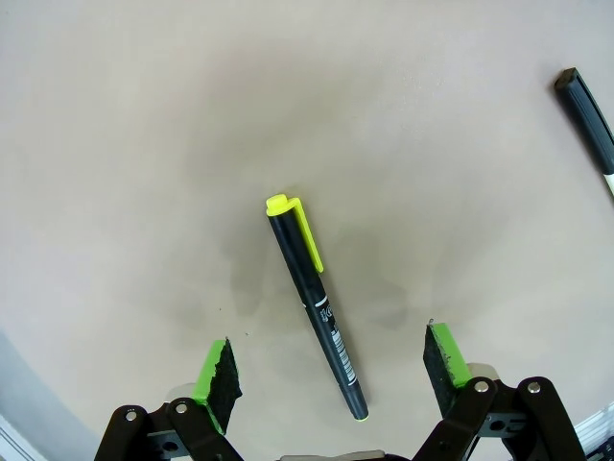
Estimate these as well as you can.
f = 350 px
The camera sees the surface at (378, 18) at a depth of 4.3 inches.
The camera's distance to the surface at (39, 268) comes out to 6.5 inches.
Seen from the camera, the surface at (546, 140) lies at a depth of 4.7 inches.
